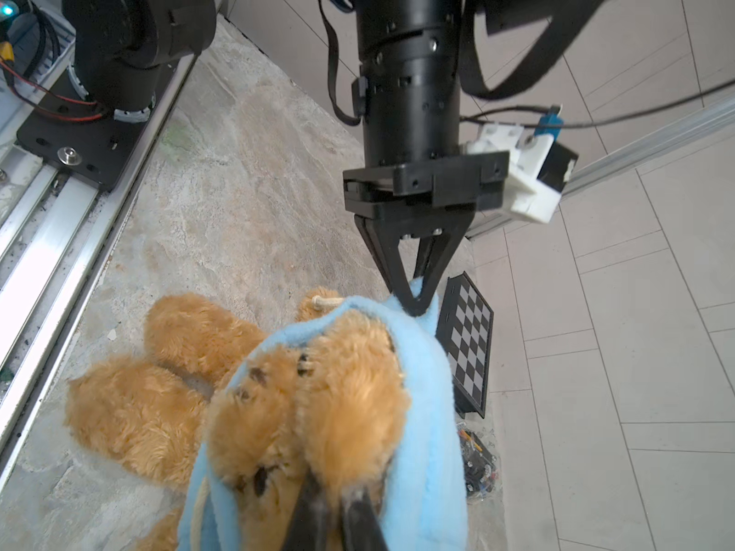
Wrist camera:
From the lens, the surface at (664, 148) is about 70.0 centimeters away.
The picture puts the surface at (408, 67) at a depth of 17.0 centimeters.
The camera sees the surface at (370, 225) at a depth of 19.2 centimeters.
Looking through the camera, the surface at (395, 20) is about 16.5 centimeters away.
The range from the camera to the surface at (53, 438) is 18.7 centimeters.
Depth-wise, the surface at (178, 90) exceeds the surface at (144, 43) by 14.0 centimeters.
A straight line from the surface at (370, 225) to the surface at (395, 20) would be 9.5 centimeters long.
